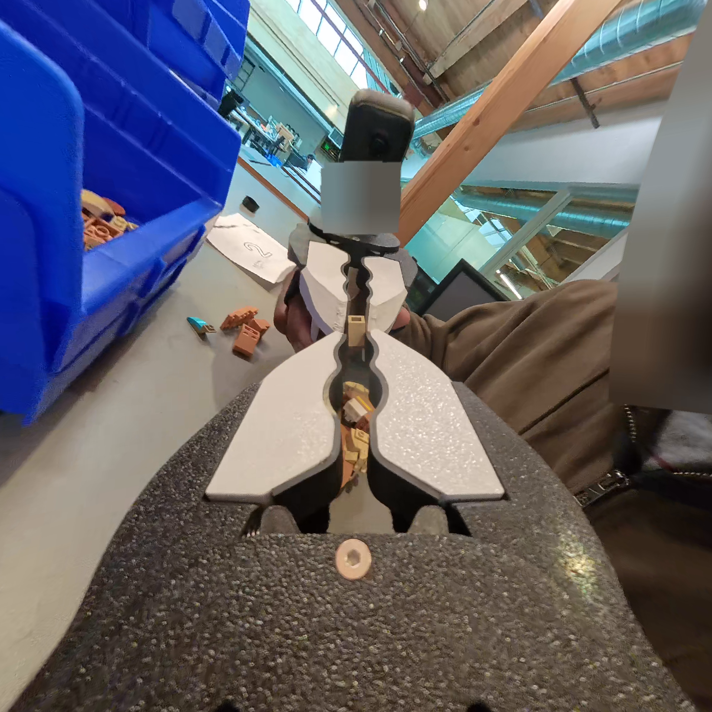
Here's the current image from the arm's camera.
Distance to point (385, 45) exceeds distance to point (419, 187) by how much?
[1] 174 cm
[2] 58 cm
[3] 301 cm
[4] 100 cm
3
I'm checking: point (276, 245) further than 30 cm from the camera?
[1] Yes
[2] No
1
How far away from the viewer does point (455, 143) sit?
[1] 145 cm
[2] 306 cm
1
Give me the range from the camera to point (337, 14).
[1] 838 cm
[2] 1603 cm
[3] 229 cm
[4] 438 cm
4
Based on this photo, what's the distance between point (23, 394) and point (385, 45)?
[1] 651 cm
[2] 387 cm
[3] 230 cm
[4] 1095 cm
1
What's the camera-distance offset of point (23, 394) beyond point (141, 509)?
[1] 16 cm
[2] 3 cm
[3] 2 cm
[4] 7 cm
2
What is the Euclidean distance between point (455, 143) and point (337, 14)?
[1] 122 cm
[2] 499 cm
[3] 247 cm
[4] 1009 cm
2
